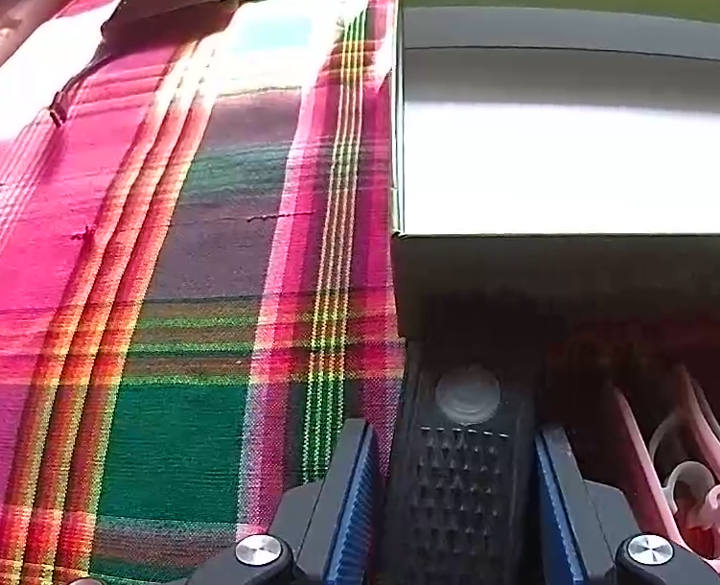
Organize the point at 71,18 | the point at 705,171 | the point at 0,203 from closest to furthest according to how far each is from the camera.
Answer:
the point at 705,171 → the point at 0,203 → the point at 71,18

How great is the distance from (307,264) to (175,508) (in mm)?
76

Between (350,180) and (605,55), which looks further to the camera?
(605,55)

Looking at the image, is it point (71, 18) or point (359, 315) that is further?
point (71, 18)

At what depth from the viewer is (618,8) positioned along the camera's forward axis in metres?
0.206

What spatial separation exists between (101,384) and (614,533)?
0.129m

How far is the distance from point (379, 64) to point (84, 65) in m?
0.154

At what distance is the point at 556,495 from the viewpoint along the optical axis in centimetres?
9.0

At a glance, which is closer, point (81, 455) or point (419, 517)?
point (419, 517)

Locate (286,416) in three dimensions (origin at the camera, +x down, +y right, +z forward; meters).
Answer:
(0.029, -0.018, 0.138)

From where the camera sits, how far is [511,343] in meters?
0.122

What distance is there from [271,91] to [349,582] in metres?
0.191

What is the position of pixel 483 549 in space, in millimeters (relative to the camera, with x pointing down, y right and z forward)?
(46, 21, 96)

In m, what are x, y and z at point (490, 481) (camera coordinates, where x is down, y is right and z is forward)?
(0.035, 0.023, 0.102)

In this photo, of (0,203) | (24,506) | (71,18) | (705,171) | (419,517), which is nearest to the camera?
(419,517)

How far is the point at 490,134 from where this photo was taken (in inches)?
7.55

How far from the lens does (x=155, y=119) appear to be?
0.224 m

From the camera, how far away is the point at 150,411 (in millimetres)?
142

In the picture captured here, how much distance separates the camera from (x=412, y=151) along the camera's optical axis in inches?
7.42

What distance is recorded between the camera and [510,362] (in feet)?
0.387

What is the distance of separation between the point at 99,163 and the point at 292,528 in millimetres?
176

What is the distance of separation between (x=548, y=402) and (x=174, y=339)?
0.098 metres

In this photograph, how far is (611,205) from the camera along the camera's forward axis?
0.545 feet
